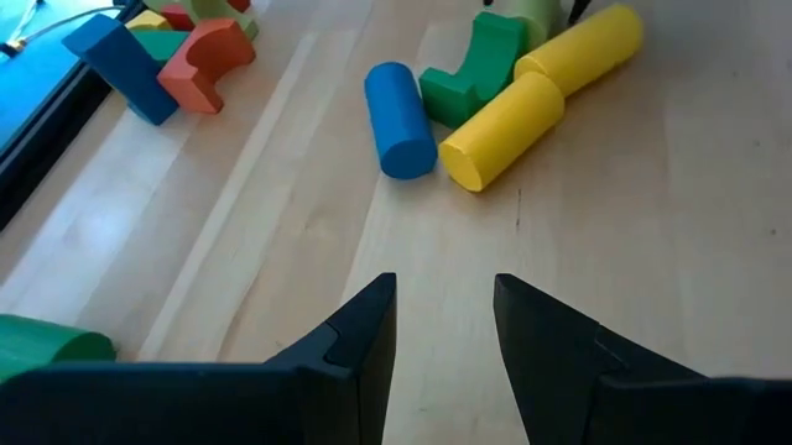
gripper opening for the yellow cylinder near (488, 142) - 29 millimeters.
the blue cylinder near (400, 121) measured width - 28 millimeters.
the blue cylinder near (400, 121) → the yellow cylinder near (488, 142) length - 44 millimeters.
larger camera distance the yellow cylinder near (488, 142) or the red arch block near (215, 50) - The red arch block.
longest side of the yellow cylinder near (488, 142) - 65 millimeters.
